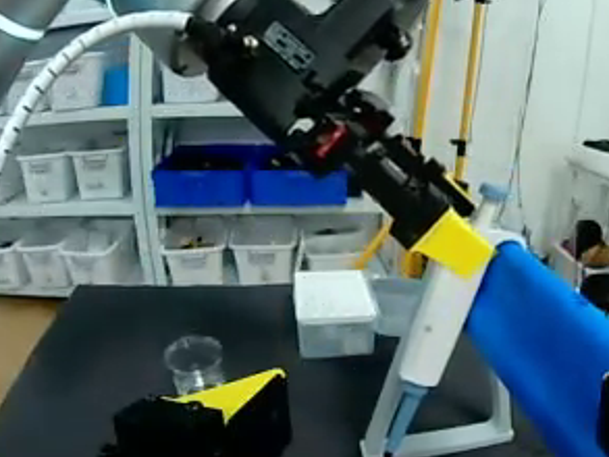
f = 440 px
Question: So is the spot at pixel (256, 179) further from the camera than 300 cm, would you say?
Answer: no

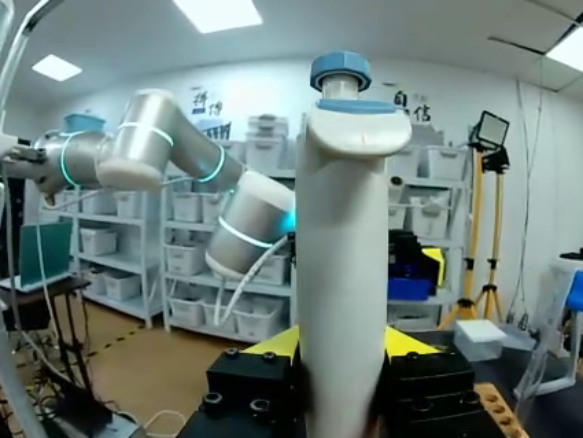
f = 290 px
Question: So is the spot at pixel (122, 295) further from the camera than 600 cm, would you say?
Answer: no

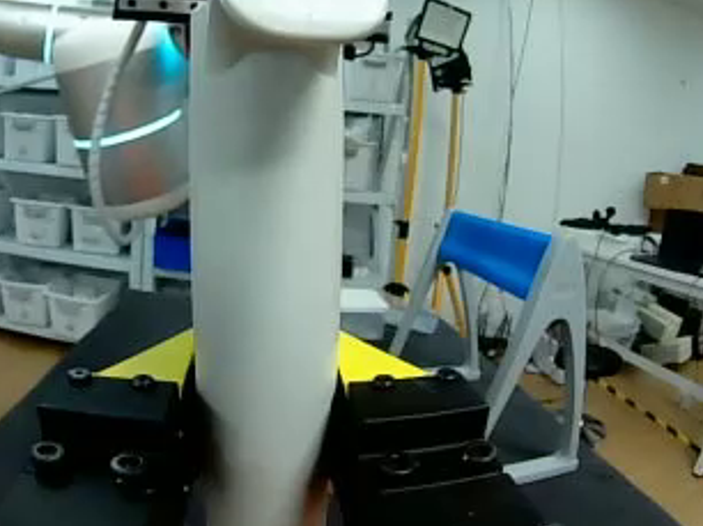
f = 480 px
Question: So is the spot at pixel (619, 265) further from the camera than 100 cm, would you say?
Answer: yes

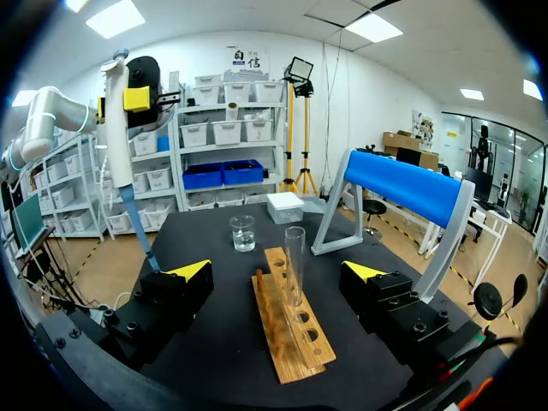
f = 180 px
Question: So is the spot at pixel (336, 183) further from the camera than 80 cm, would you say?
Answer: no

